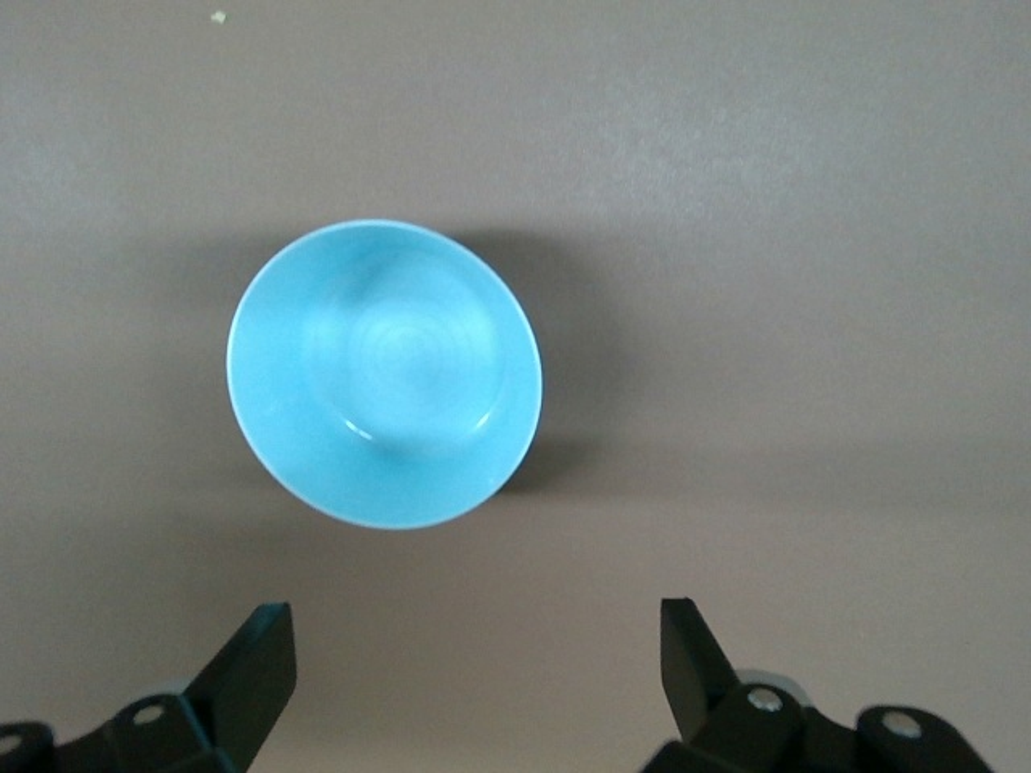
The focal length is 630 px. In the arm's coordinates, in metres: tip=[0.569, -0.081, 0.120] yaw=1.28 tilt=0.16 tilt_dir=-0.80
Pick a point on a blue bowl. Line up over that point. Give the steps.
Blue bowl: pixel (384, 361)
Spot straight below the gripper: (506, 488)
Offset right in the picture ≈ -0.060 m
Offset up in the picture ≈ 0.040 m
Picture right, in the arm's axes = (cos(yaw), sin(yaw)) = (cos(1.28), sin(1.28)) = (0.287, 0.958)
Picture up, in the arm's axes = (-sin(yaw), cos(yaw)) = (-0.958, 0.287)
Move = offset right × picture right + offset up × picture up = -0.060 × (0.287, 0.958) + 0.040 × (-0.958, 0.287) = (-0.056, -0.046) m
New position = tip + move = (0.569, -0.081) + (-0.056, -0.046) = (0.513, -0.127) m
Distance to move = √((-0.056)² + (-0.046)²) = 0.072 m
Lined up before moving (within 0.02 m)? 0.072 ≥ 0.02, so no
